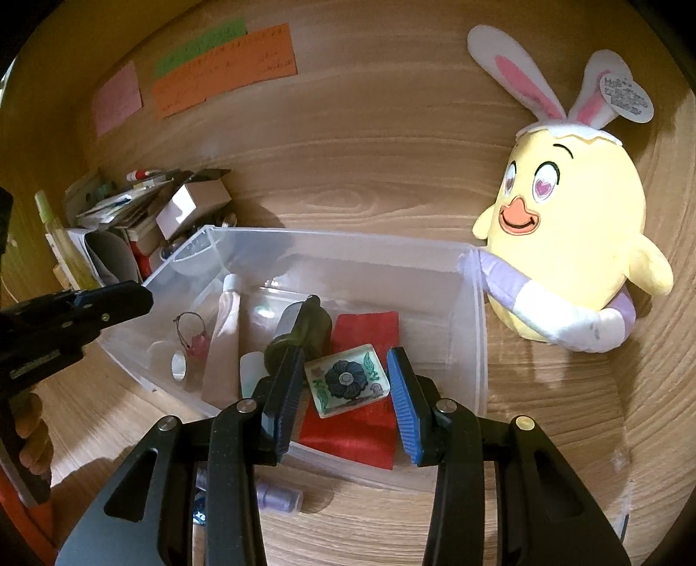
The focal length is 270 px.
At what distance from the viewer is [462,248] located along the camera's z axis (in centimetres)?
18.3

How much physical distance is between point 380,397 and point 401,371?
25mm

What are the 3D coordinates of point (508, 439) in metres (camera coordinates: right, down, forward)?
(0.051, 0.046, 0.061)

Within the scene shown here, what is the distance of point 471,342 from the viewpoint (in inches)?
5.25

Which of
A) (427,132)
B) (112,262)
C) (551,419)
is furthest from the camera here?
(112,262)

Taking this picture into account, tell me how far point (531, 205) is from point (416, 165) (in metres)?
0.138

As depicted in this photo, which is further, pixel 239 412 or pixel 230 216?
pixel 230 216

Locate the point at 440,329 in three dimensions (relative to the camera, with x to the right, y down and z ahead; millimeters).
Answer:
(83, 33, 216)

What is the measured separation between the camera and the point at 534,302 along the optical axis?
12.7 cm

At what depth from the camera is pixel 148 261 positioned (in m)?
0.276

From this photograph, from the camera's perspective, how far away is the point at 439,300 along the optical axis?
0.718ft

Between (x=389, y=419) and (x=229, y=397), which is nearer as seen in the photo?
(x=389, y=419)

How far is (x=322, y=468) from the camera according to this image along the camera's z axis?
144mm

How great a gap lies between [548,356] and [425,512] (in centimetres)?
16.1

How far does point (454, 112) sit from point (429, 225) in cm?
13.1

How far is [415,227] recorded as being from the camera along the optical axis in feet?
0.964

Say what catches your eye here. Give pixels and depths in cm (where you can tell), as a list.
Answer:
- red packet (364, 331): 21.4 cm
- yellow plush chick (569, 217)
- clear bin (339, 253)
- cream tube (223, 331): 22.3 cm

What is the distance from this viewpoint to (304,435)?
136mm
